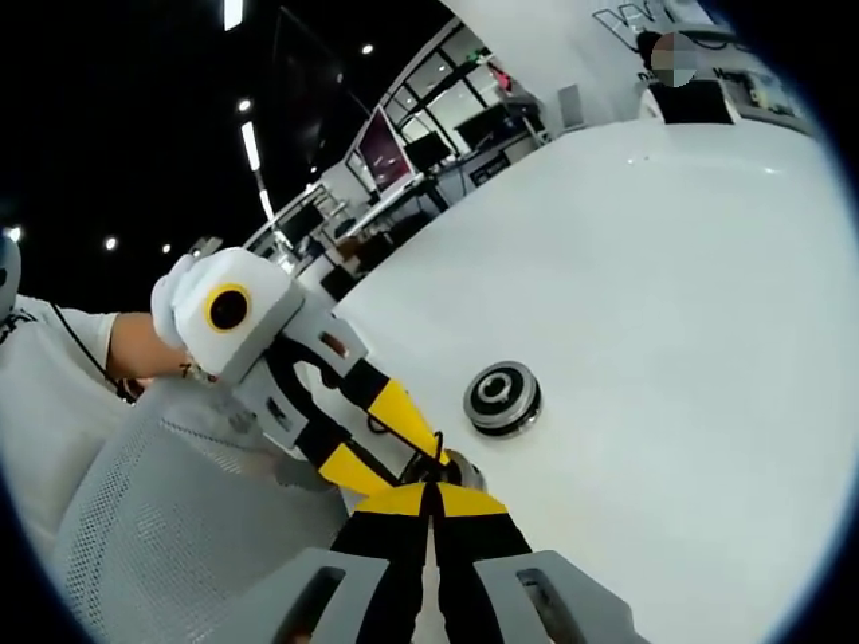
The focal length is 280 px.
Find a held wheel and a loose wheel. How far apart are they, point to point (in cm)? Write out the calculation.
Held wheel: pixel (461, 472), depth: about 12.6 cm
Loose wheel: pixel (503, 396), depth: about 14.1 cm
Difference across the image: about 4.2 cm
Depth difference = 14.1 - 12.6 = 1.5 cm
Total distance = sqrt(difference across the image^2 + depth difference^2) = sqrt(4.2^2 + 1.5^2) = 4.5 cm
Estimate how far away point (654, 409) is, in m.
0.102
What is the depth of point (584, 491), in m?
0.099
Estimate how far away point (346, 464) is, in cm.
12.5
